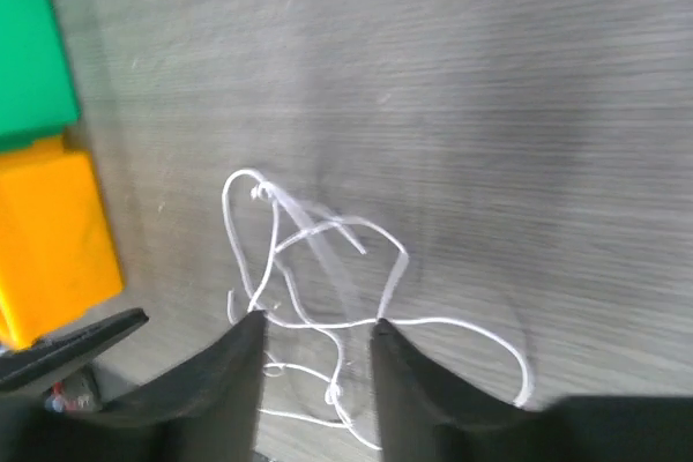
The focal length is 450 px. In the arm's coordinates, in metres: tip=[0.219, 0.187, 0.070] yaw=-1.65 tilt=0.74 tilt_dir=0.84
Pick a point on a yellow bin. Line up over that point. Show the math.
Yellow bin: pixel (31, 225)
Going straight down, the gripper lands at: (394, 268)
Gap right in the picture ≈ -0.211 m
Gap up in the picture ≈ -0.011 m (measured in the arm's xy plane; from this camera angle, the point appears above the landing spot)
Picture right, in the arm's axes = (cos(yaw), sin(yaw)) = (cos(-1.65), sin(-1.65)) = (-0.079, -0.997)
Picture up, in the arm's axes = (-sin(yaw), cos(yaw)) = (0.997, -0.079)
Move = gap right * picture right + gap up * picture up = -0.211 * (-0.079, -0.997) + (-0.011) * (0.997, -0.079) = (0.006, 0.211) m
Target = tip + move = (0.219, 0.187) + (0.006, 0.211) = (0.225, 0.398) m
Length of the move = sqrt(0.006^2 + 0.211^2) = 0.211 m
Lined up before the move (within 0.02 m)? 0.211 >= 0.02, so no
